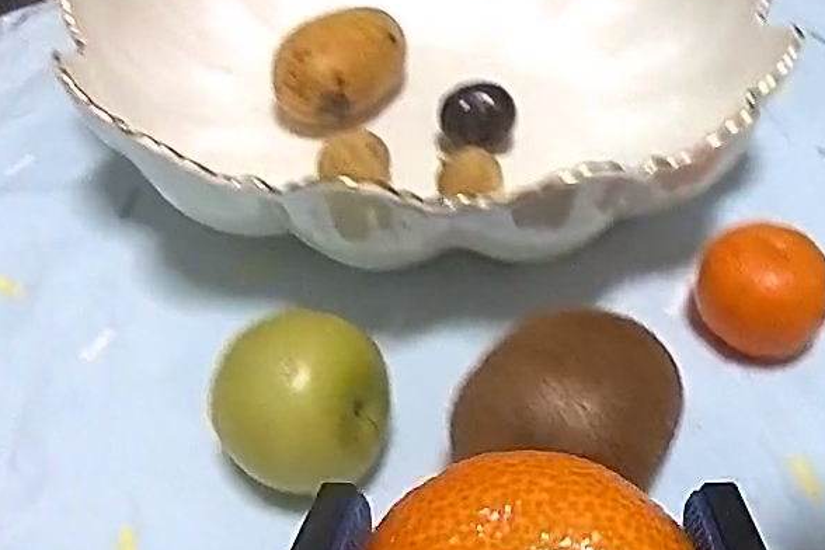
Not the length, the width: how wide is the green apple, in m? -> 0.046 m
The kiwi at pixel (x=587, y=385) is how far from the camera, in m? -> 0.203 m
Roughly how far is the green apple at pixel (x=298, y=392) from the kiwi at pixel (x=587, y=385) in the actual scene, in m? -> 0.069 m
